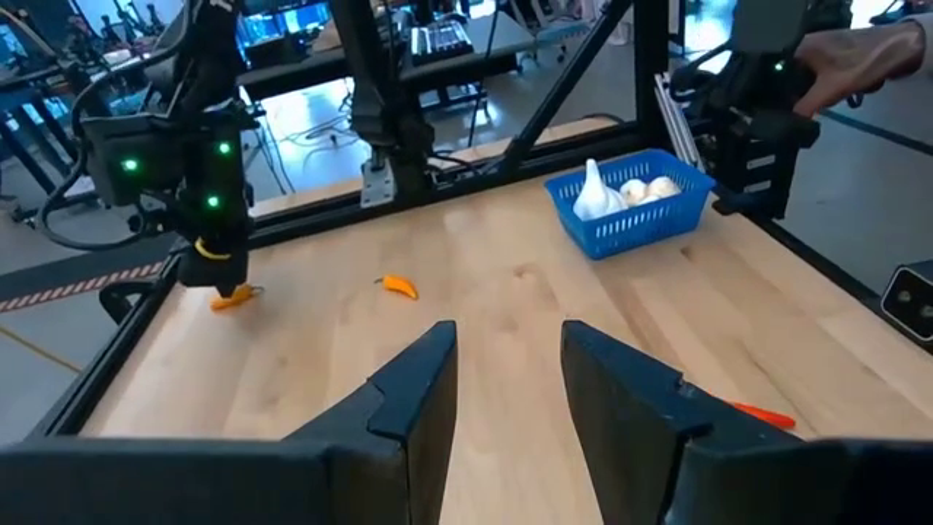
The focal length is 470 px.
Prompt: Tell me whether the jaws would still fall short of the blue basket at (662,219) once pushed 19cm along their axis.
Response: yes

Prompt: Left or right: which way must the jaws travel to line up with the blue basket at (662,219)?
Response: right

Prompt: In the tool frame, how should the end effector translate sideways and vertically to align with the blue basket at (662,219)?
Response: 18.9cm right; 6.6cm down

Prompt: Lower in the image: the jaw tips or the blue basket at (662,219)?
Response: the jaw tips

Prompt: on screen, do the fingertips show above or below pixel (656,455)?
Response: above

